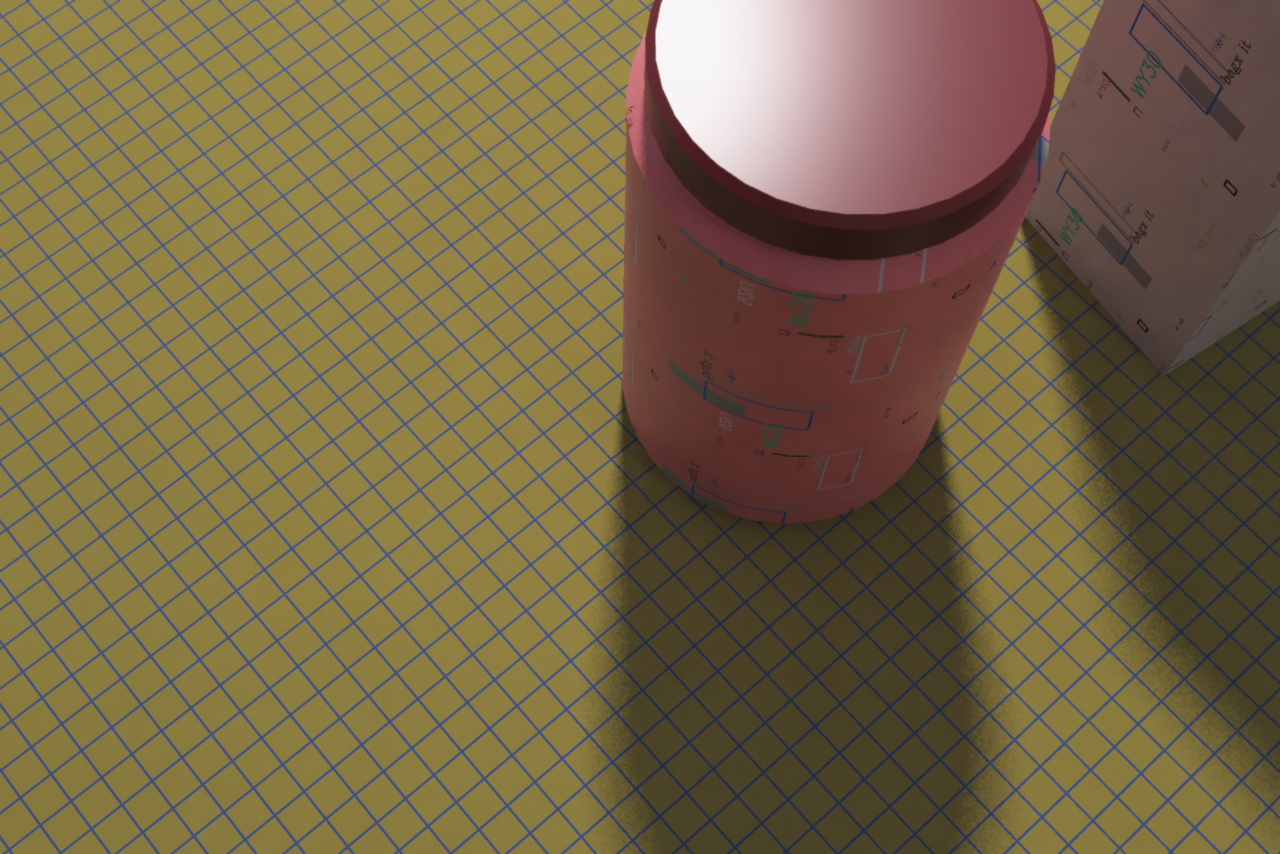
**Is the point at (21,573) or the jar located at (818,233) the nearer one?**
the jar located at (818,233)

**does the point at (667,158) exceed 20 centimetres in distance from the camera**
yes

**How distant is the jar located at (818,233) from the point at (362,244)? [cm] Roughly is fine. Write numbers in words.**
twenty centimetres

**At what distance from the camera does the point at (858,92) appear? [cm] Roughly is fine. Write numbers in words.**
thirty-one centimetres

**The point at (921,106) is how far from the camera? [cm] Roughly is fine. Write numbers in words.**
thirty-one centimetres

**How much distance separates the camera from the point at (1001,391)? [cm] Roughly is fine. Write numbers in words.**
forty-five centimetres

